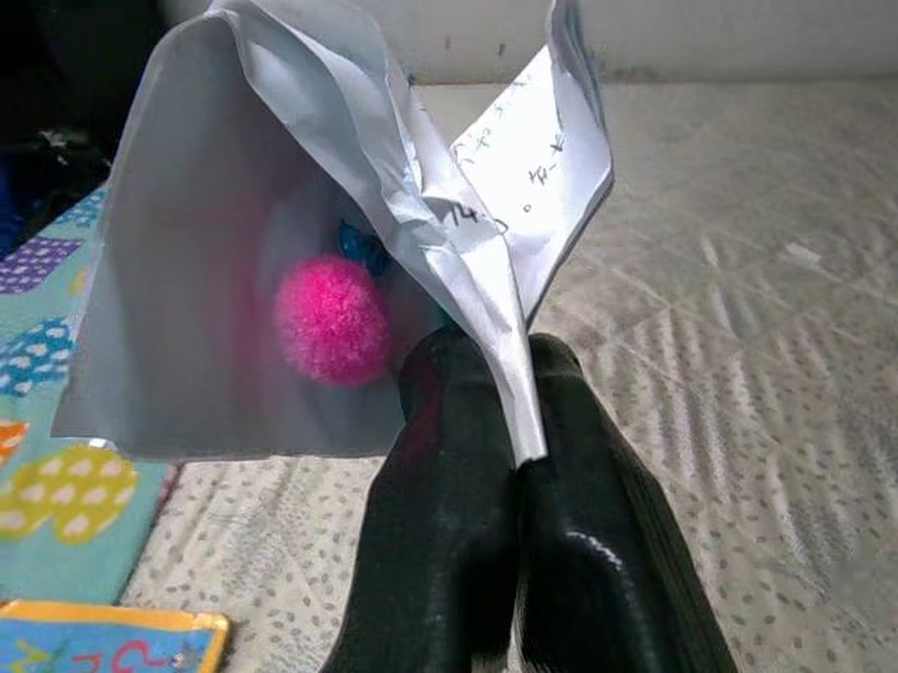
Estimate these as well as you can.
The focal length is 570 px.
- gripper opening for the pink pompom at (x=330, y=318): 0.8 inches.
